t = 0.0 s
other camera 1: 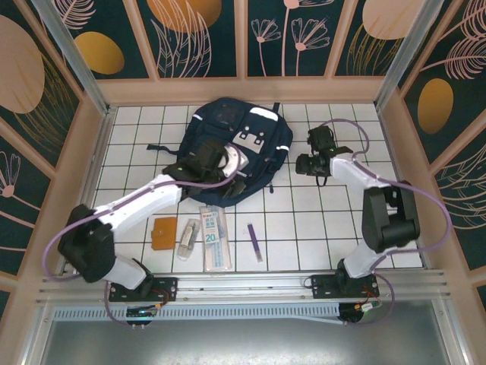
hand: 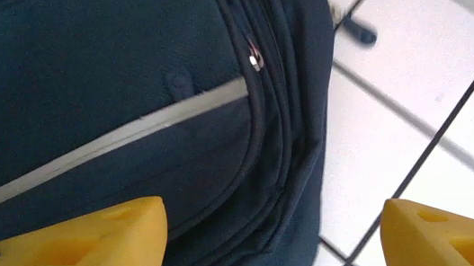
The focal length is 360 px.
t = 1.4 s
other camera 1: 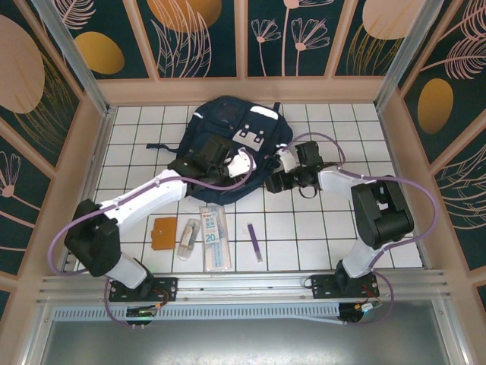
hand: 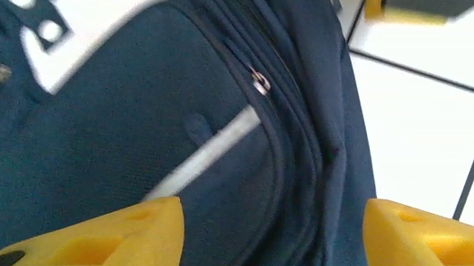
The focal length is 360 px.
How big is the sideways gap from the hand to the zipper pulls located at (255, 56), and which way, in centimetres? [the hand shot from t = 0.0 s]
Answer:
left: 0.8 centimeters
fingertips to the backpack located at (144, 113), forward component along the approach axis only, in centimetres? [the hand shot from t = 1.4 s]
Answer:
11.8 centimeters
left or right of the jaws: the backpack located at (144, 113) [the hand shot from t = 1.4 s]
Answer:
left
